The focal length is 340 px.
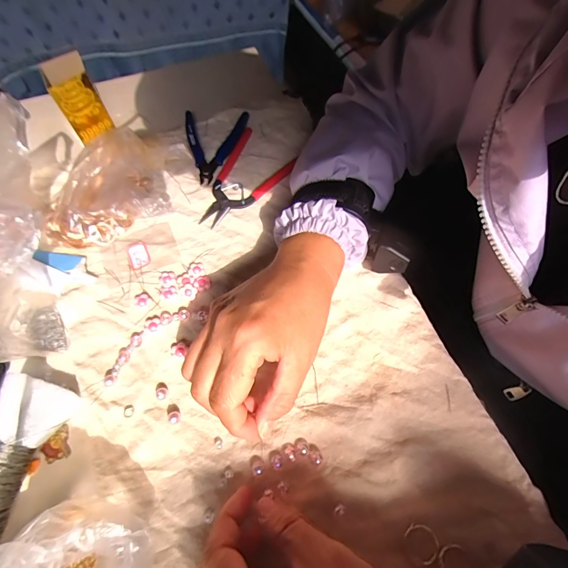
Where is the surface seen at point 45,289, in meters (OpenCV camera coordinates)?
(-0.213, 0.005, 0.304)

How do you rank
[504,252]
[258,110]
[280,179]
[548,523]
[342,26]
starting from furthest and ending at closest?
[342,26], [258,110], [280,179], [548,523], [504,252]

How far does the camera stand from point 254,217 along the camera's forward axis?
35.7 centimetres

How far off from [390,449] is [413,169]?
0.927 ft

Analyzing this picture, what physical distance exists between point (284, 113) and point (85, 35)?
794 millimetres

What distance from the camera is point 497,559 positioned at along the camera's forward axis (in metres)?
0.22

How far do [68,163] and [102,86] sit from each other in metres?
0.16

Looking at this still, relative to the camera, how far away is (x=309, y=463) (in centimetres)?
24.7

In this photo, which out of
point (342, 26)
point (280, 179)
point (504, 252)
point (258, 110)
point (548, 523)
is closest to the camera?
point (504, 252)

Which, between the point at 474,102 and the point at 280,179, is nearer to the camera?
the point at 474,102

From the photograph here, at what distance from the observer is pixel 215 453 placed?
0.824 feet

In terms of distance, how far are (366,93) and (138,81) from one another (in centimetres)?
35.5

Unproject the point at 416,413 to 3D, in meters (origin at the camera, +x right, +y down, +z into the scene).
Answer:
(0.102, 0.100, 0.261)

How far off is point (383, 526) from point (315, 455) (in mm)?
61

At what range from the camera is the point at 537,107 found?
0.474 ft

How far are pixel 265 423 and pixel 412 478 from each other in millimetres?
111

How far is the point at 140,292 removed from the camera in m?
0.31

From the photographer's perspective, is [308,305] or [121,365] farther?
[121,365]

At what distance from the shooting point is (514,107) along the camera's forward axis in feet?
0.53

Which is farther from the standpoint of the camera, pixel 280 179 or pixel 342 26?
pixel 342 26

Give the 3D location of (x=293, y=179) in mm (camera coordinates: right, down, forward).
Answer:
(9, -98, 320)

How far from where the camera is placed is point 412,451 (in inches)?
9.71

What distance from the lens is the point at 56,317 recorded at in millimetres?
304
